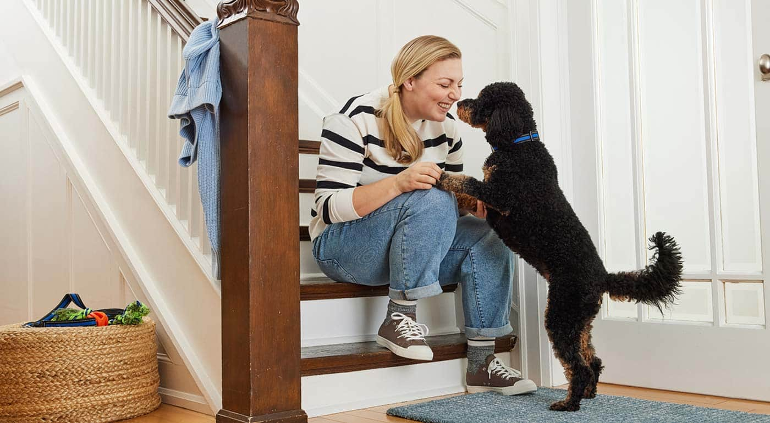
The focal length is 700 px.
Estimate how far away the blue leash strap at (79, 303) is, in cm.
192.5
